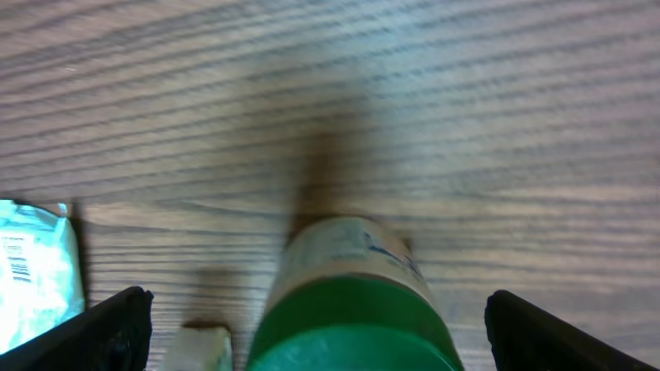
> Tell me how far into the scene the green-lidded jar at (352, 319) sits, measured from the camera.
About 3 inches
